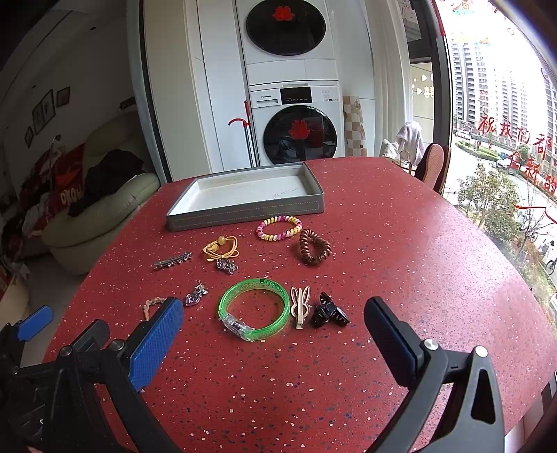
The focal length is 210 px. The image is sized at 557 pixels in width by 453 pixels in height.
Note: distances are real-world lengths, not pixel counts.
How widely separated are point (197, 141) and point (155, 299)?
3.450ft

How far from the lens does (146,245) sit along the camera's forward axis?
36.5 cm

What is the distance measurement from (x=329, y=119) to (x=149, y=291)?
4.619 ft

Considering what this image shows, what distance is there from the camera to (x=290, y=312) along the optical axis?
0.21m

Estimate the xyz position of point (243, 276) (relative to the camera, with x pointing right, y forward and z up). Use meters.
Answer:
(-0.037, 0.268, -0.049)

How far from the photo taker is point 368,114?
131.7cm

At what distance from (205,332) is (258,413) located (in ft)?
0.34

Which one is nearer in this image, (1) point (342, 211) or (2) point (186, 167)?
(1) point (342, 211)

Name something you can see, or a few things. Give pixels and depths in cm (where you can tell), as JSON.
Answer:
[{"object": "brown spiral tie", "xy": [313, 246]}, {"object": "beige rabbit clip", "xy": [299, 305], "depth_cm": 21.6}, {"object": "green bangle", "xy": [254, 308]}]

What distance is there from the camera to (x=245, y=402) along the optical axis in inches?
5.48

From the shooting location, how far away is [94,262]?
3.291 ft

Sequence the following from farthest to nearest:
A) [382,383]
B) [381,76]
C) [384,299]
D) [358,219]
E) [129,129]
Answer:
[129,129], [381,76], [358,219], [384,299], [382,383]

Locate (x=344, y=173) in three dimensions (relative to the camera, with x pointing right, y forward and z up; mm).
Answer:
(190, 528, 172)

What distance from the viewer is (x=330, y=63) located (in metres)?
1.00

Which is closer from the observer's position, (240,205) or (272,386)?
(272,386)

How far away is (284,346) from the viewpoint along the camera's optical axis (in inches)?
7.21

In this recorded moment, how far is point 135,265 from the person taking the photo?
316 millimetres

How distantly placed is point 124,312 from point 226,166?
1.38 m
